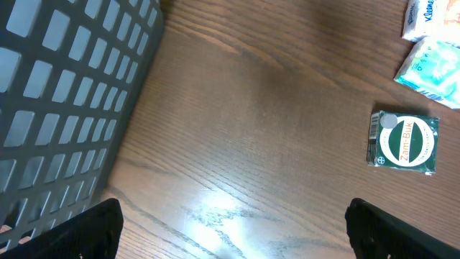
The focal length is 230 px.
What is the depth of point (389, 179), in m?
0.278
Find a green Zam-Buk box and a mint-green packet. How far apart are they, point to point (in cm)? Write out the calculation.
Green Zam-Buk box: at (403, 133), depth ~ 25.6 cm
Mint-green packet: at (428, 73), depth ~ 25.2 cm
Gap across the image ~ 7.1 cm
Depth gap = 25.6 - 25.2 = 0.4 cm
Straight-line distance = sqrt(gap across the image**2 + depth gap**2) = sqrt(7.1**2 + 0.4**2) = 7.1 cm
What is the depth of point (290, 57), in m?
0.301
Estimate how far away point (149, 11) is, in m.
0.264
